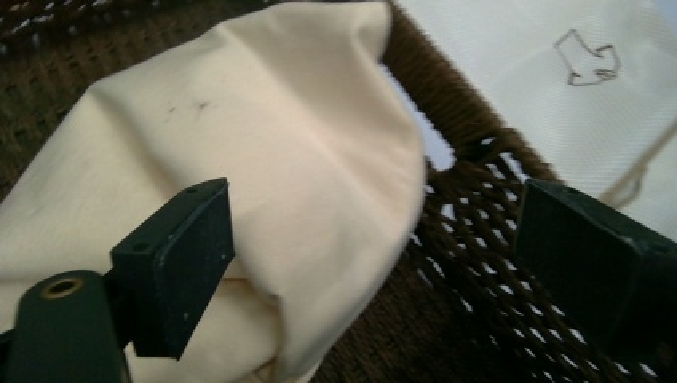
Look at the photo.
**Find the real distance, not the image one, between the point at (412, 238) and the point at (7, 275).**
Measured in 3D, the distance from the point at (412, 238) to the point at (7, 275) is 22.8 cm.

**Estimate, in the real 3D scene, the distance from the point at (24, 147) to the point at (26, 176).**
Measured point to point, the point at (24, 147) and the point at (26, 176) are 2.0 cm apart.

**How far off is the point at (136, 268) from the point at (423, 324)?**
The distance separating the point at (423, 324) and the point at (136, 268) is roughly 19.6 cm.

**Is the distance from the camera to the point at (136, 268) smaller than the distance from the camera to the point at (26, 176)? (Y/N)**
Y.

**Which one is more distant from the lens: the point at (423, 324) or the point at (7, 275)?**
Comparing the point at (7, 275) and the point at (423, 324), the more distant object is the point at (423, 324).

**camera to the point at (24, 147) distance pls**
Along the camera's viewing axis, the point at (24, 147) is 19.6 cm out.

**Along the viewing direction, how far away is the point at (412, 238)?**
Measured from the camera, the point at (412, 238) is 24.1 cm away.

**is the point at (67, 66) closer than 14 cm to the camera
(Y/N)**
N.

